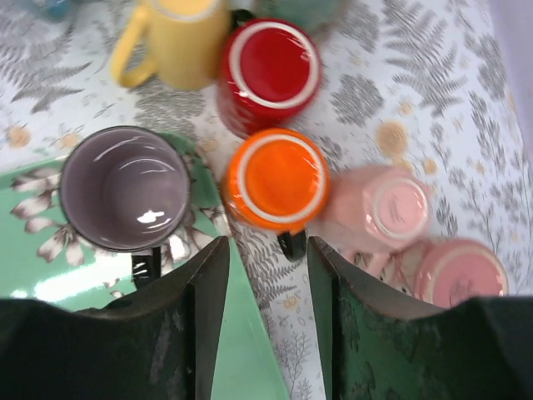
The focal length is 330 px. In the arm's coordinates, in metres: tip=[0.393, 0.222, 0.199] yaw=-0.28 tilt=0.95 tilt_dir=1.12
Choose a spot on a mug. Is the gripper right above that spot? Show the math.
Mug: pixel (276, 179)
Spot straight below the gripper: (227, 234)
Offset right in the picture: about 0.031 m
Offset up in the picture: about 0.045 m
Picture right, in the arm's axes = (cos(yaw), sin(yaw)) = (cos(-0.28), sin(-0.28)) = (0.961, -0.276)
Picture up, in the arm's axes = (-sin(yaw), cos(yaw)) = (0.276, 0.961)
Move = offset right * picture right + offset up * picture up = 0.031 * (0.961, -0.276) + 0.045 * (0.276, 0.961) = (0.042, 0.035) m
Target = tip + move = (0.393, 0.222) + (0.042, 0.035) = (0.435, 0.257) m
Distance to move = sqrt(0.042^2 + 0.035^2) = 0.055 m
Lined up (within 0.02 m)? 0.055 >= 0.02, so no
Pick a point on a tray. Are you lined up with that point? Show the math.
Tray: pixel (54, 268)
Spot straight below the gripper: (227, 234)
Offset right in the picture: about -0.157 m
Offset up in the picture: about -0.029 m
Picture right, in the arm's axes = (cos(yaw), sin(yaw)) = (cos(-0.28), sin(-0.28)) = (0.961, -0.276)
Picture up, in the arm's axes = (-sin(yaw), cos(yaw)) = (0.276, 0.961)
Move = offset right * picture right + offset up * picture up = -0.157 * (0.961, -0.276) + (-0.029) * (0.276, 0.961) = (-0.159, 0.015) m
Target = tip + move = (0.393, 0.222) + (-0.159, 0.015) = (0.234, 0.237) m
Distance to move = sqrt((-0.159)^2 + 0.015^2) = 0.160 m
Lined up (within 0.02 m)? 0.160 >= 0.02, so no
